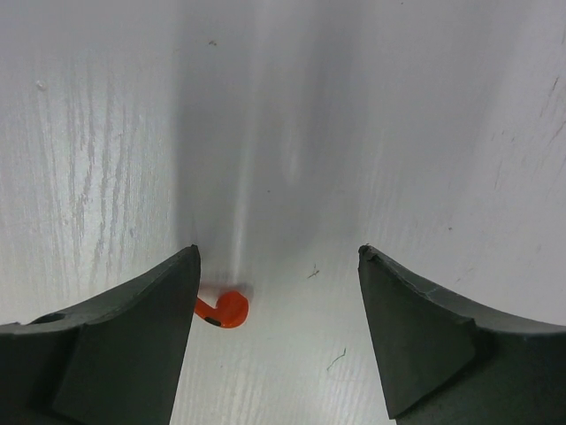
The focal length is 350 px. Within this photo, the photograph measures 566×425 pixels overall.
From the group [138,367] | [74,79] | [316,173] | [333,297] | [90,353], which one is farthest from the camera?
[333,297]

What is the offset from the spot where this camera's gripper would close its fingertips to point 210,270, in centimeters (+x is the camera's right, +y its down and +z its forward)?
(-3.1, 0.9, 0.9)

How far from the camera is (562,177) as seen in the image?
17.5 cm

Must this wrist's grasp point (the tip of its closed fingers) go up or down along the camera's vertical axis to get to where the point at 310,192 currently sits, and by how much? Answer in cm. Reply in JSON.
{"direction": "up", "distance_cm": 2.6}

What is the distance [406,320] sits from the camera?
9.4 centimetres

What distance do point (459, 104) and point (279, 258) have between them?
0.105m

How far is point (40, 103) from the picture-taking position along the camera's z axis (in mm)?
122

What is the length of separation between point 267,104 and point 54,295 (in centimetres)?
12.3

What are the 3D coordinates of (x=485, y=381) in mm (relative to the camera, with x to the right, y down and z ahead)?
(36, 29, 60)

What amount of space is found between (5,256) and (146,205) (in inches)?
2.38

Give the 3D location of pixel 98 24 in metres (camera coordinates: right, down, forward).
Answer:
(-0.063, -0.065, 0.117)

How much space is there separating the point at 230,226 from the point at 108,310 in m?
0.077

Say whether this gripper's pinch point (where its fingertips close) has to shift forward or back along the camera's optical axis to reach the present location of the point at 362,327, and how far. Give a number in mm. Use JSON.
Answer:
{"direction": "forward", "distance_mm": 37}

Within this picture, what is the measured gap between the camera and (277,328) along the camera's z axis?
0.177 meters

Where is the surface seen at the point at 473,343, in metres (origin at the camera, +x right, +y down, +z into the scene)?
(0.034, 0.023, 0.061)

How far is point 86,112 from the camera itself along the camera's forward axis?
0.413 ft

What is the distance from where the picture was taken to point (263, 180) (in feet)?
0.483

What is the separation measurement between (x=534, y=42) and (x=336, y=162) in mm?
99

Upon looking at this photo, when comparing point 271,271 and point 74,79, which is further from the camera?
point 271,271

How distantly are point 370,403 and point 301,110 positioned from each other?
180mm

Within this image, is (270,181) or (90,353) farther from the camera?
(270,181)

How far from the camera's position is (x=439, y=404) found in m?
0.077

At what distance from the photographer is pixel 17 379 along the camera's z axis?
51 mm

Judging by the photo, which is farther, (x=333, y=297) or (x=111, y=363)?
(x=333, y=297)

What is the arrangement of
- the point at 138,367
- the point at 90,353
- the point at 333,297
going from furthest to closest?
1. the point at 333,297
2. the point at 138,367
3. the point at 90,353

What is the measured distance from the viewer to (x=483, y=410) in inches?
2.52

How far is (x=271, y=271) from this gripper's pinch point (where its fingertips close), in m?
0.018
